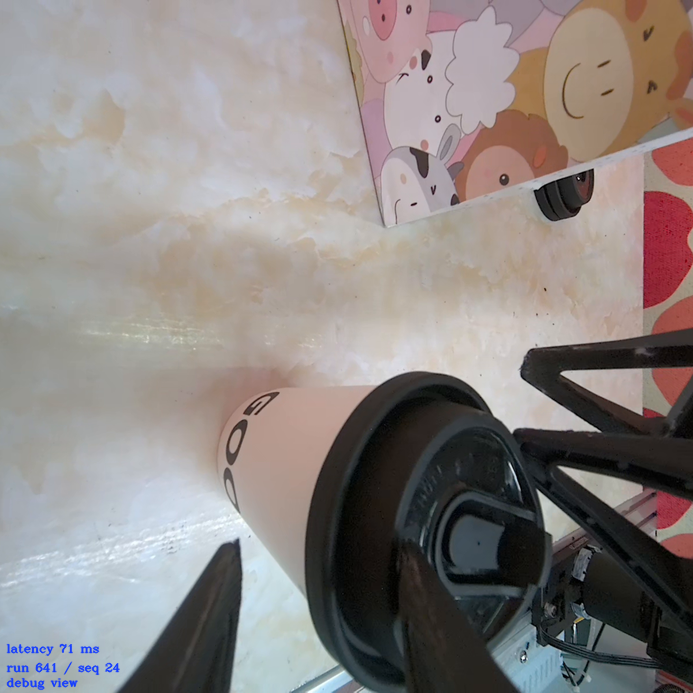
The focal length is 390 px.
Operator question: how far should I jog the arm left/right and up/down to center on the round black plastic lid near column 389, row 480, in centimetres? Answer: 2.0 cm to the right, 1.1 cm up
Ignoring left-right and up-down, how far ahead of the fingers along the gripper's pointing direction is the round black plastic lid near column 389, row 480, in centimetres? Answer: ~1.4 cm
